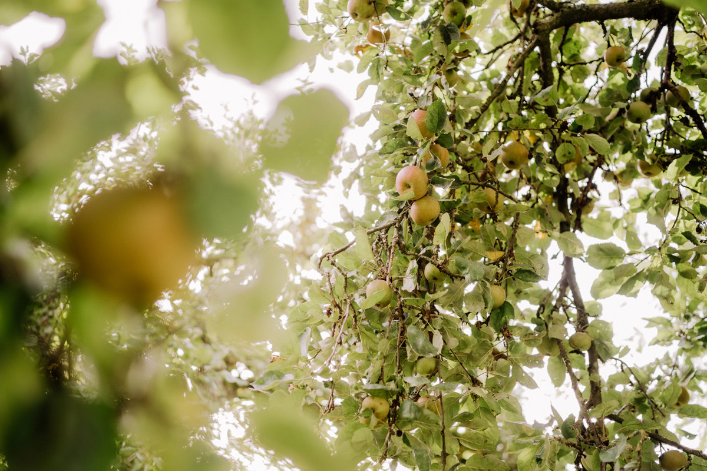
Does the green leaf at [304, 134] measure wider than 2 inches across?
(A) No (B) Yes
A
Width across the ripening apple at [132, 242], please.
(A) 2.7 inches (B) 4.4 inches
A
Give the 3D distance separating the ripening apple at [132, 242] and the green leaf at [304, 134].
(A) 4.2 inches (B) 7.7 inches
A
